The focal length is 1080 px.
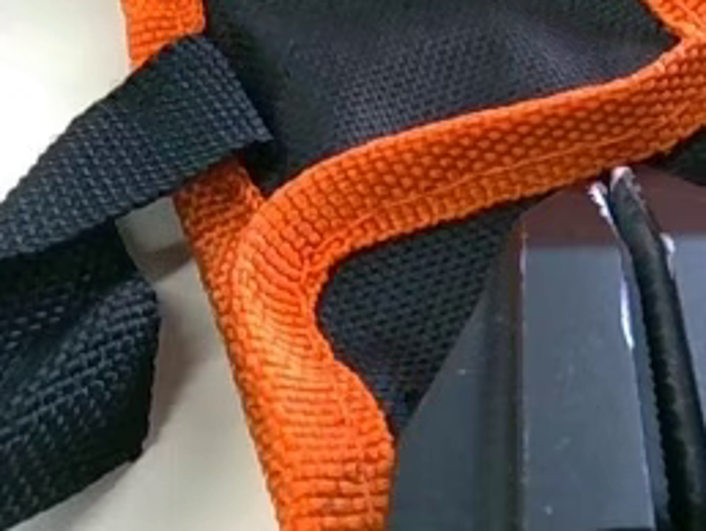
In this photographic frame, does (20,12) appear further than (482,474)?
Yes

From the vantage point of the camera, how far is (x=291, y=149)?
115mm

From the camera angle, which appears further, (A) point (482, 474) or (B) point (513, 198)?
(B) point (513, 198)

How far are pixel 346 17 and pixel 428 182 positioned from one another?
2.7cm

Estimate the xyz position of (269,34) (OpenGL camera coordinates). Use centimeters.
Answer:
(-0.9, 2.7, -12.4)

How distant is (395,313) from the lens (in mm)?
106

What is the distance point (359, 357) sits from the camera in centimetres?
10.5

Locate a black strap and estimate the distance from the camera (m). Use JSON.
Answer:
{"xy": [31, 338], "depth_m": 0.110}

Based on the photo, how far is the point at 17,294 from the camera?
0.364 feet

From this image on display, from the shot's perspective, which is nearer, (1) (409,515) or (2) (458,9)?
(1) (409,515)

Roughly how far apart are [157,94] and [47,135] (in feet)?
0.064

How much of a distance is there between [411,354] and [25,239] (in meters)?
0.039

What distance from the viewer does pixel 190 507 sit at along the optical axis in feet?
0.356

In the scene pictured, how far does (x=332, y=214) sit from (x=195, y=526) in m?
0.032

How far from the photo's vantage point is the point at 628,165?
0.107 metres

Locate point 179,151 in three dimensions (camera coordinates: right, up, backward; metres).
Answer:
(-0.017, 0.012, -0.112)

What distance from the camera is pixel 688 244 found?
7.4 cm

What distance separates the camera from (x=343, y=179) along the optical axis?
10.7 cm
